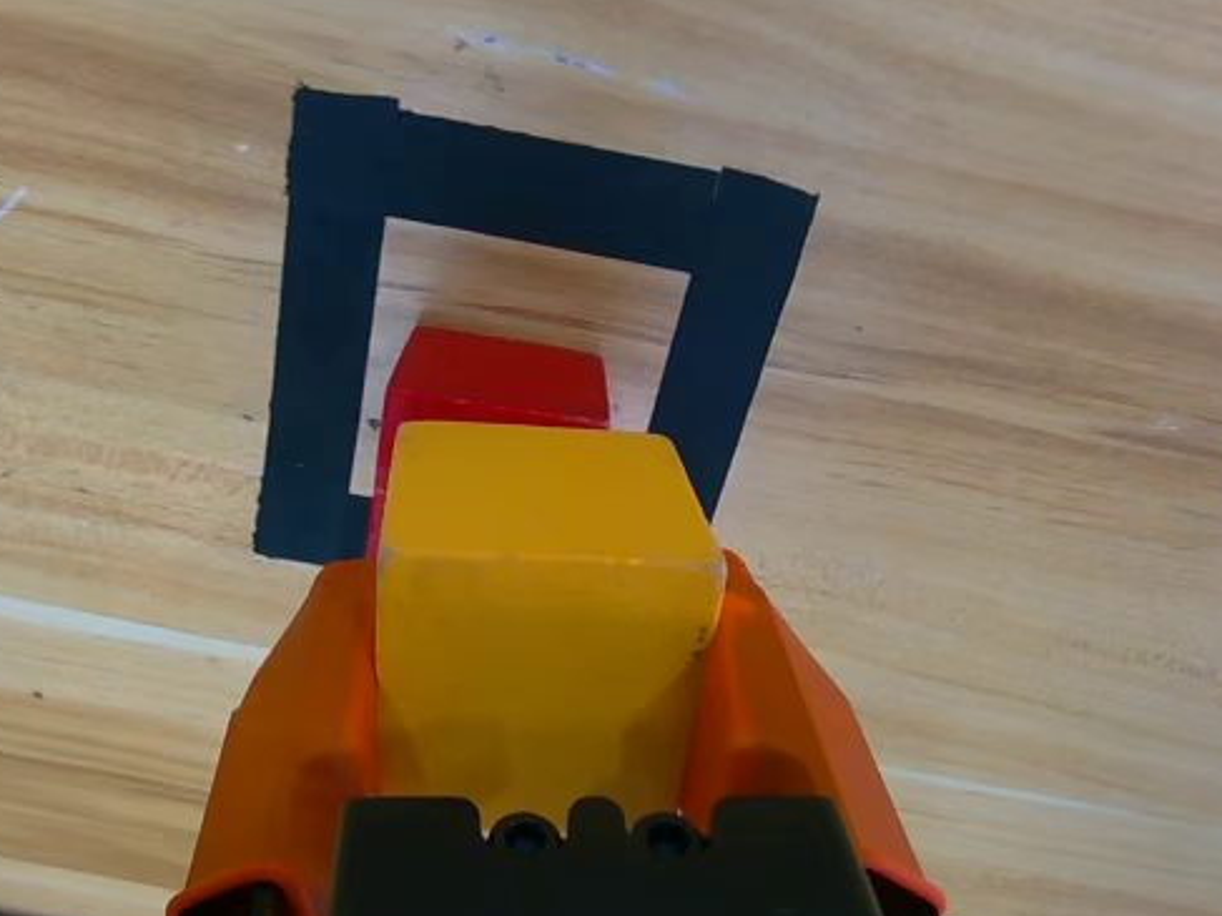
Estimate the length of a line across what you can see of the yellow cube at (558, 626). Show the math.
Actual size ≈ 4.0 cm
Opposite edges: (378, 617), (711, 635)
Size in the image = sqrt((711 - 378)^2 + (635 - 617)^2) = 333 px
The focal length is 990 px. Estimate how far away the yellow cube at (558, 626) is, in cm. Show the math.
Depth = focal length * actual size / size in the image = 990 * 4.0 / 333 = 11.9 cm
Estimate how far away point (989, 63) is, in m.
0.18
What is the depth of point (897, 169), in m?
0.19
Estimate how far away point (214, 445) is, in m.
0.22
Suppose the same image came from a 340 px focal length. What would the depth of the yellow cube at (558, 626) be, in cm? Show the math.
Depth = focal length * actual size / size in the image = 340 * 4.0 / 333 = 4.1 cm
